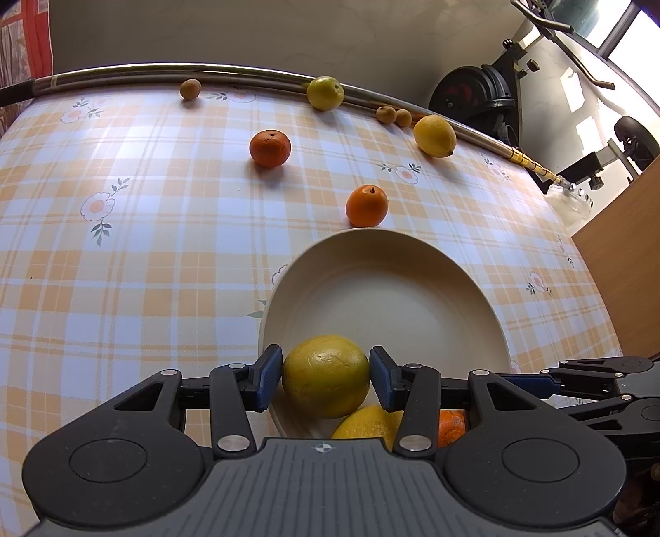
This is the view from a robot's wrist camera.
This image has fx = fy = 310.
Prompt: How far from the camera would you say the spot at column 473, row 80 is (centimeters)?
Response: The camera is 101.3 centimeters from the spot at column 473, row 80.

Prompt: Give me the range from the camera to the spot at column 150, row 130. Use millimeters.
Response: Close to 251 millimeters.

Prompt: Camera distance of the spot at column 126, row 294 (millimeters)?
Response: It's 172 millimeters away.

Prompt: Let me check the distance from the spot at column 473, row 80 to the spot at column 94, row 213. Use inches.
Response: They're about 55.7 inches apart.

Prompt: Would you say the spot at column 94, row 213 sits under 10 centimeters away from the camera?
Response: No.

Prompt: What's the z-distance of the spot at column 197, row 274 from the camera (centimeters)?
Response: Roughly 19.7 centimeters.

